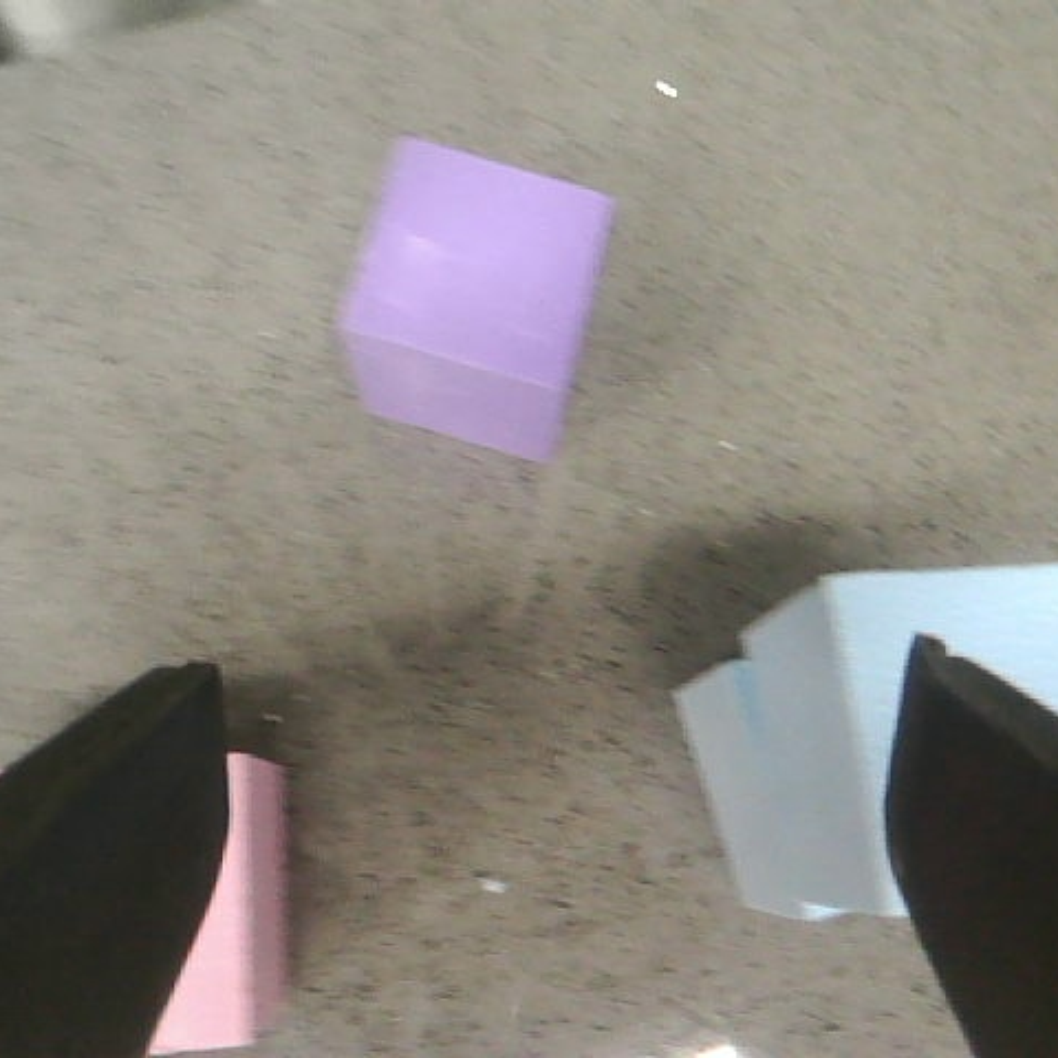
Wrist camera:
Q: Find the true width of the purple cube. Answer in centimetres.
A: roughly 6.0 cm
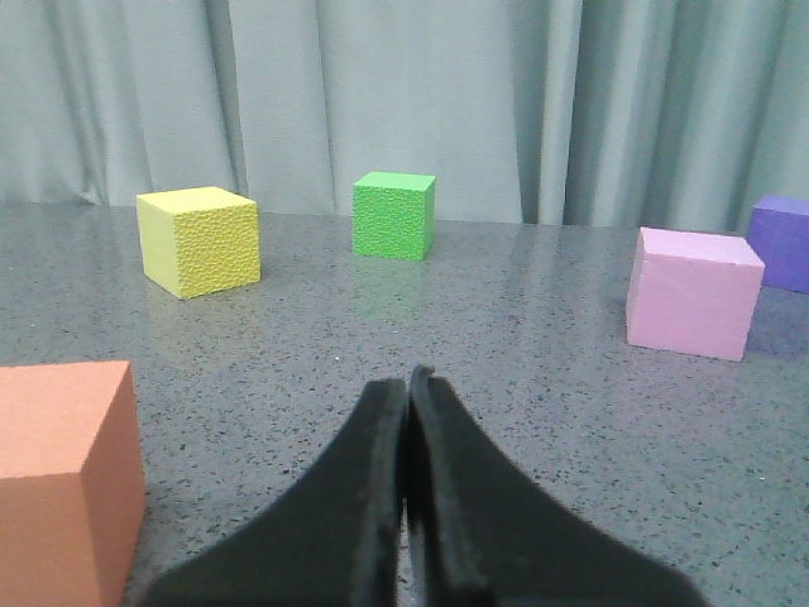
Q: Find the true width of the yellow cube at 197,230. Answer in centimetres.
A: roughly 8.3 cm
